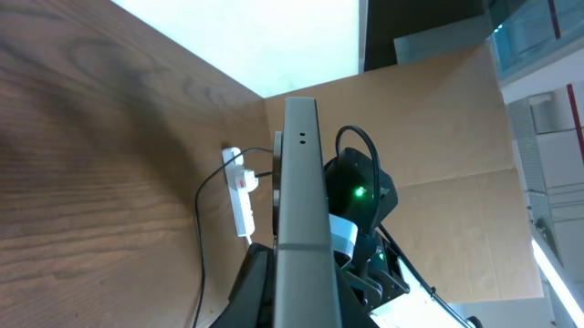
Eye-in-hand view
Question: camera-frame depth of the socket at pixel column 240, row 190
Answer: 68 centimeters

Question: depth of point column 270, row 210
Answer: 95 centimeters

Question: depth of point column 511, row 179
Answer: 91 centimeters

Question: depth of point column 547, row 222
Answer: 274 centimeters

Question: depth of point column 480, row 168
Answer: 93 centimeters

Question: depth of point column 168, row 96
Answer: 52 centimeters

